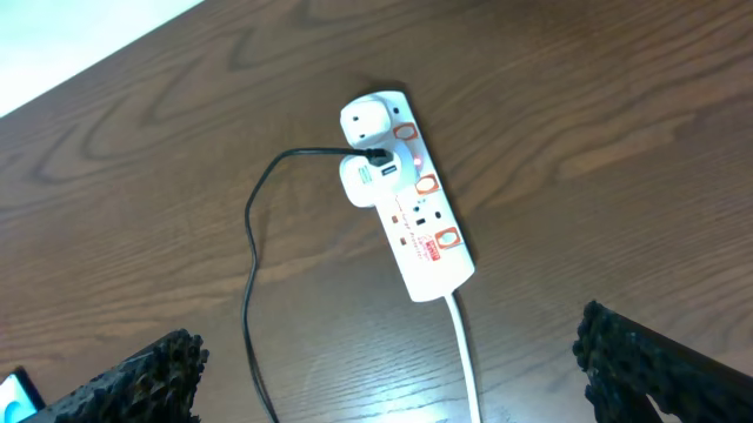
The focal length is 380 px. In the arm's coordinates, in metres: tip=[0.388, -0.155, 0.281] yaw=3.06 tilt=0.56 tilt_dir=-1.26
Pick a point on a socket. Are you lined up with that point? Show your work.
Socket: at (405, 193)
Going straight down, the gripper lands at: (443, 272)
Offset right in the image ≈ -0.034 m
Offset up in the image ≈ 0.074 m
Image right, in the arm's axes = (cos(yaw), sin(yaw)) = (cos(3.06), sin(3.06)) = (-0.997, 0.082)
Image up, in the arm's axes = (-sin(yaw), cos(yaw)) = (-0.082, -0.997)
Move = offset right × image right + offset up × image up = -0.034 × (-0.997, 0.082) + 0.074 × (-0.082, -0.997) = (0.028, -0.077) m
Target = tip + move = (0.388, -0.155) + (0.028, -0.077) = (0.416, -0.232) m
Distance to move = √(0.028² + (-0.077)²) = 0.082 m
Lined up (within 0.02 m)? 0.082 ≥ 0.02, so no
